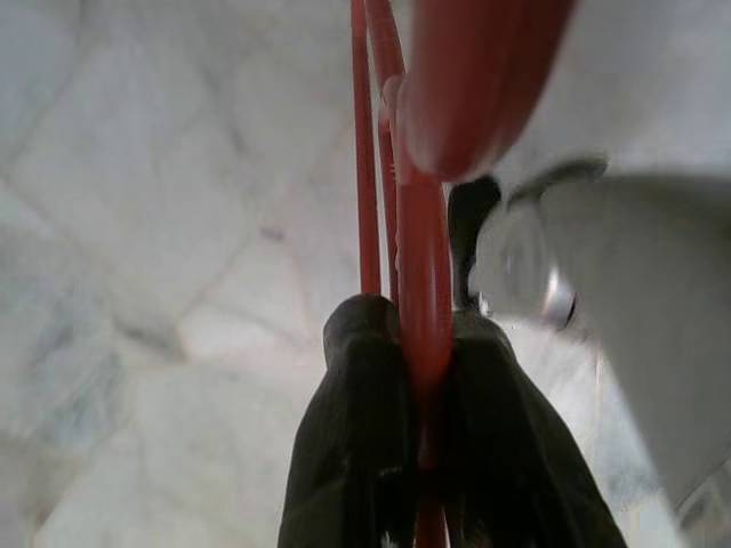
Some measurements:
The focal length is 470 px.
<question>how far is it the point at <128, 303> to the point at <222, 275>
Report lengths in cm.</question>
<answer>Around 14 cm, point to point.</answer>
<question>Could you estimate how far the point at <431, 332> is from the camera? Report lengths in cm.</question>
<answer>Its depth is about 7 cm.</answer>
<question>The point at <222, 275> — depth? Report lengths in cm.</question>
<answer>I'd say 63 cm.</answer>
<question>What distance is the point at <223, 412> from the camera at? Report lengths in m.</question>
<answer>About 0.67 m.</answer>
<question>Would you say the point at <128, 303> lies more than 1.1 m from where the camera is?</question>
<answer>No.</answer>
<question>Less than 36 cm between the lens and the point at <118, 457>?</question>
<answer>No.</answer>
